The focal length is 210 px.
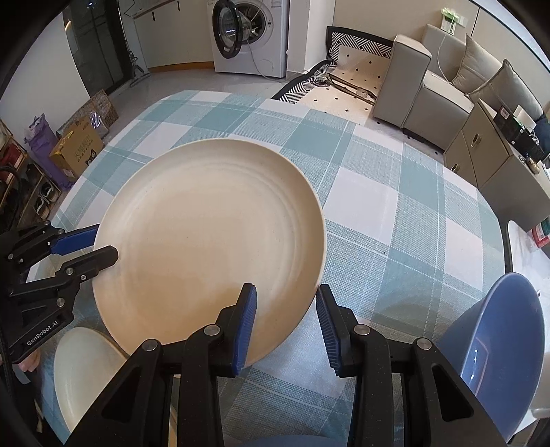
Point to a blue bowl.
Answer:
(500, 338)

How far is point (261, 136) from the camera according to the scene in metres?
0.262

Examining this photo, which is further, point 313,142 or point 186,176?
point 313,142

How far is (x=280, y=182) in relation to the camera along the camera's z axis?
0.174 meters

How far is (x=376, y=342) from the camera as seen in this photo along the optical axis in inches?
2.49

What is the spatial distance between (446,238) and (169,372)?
10.85 inches

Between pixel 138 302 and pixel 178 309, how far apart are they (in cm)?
3.9

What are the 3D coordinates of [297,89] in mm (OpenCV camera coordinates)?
(135, -870, 1161)

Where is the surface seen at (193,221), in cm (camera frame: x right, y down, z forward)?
(-7.0, -0.2, 17.3)

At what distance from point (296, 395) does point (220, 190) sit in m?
0.186

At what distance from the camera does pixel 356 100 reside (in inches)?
44.40

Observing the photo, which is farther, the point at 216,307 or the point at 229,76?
the point at 229,76

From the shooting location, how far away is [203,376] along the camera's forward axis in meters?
0.050

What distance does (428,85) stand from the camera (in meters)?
0.670

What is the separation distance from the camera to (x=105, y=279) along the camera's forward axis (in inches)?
5.25

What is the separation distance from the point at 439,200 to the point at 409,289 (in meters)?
0.135

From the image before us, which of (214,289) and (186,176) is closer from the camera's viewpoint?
(214,289)

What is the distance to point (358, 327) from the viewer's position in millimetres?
74
